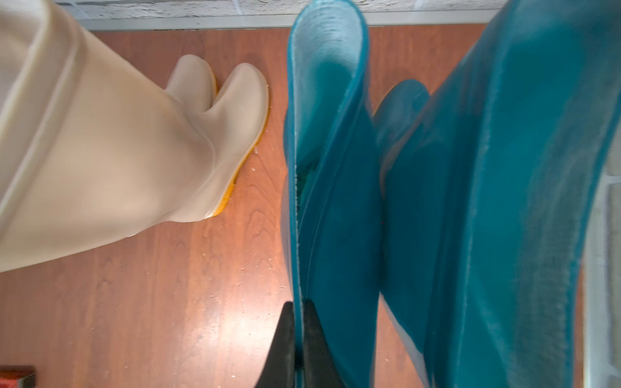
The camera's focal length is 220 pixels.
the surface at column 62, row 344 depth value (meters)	0.381
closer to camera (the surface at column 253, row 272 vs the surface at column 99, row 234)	surface at column 99, row 234
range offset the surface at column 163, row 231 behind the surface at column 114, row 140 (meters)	0.225
